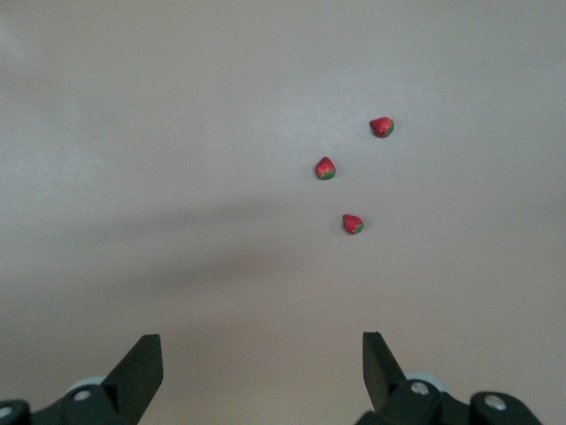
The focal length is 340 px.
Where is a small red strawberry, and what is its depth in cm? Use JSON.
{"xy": [382, 126], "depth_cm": 56.1}
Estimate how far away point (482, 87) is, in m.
0.564
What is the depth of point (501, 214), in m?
0.599
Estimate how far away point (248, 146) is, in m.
0.578
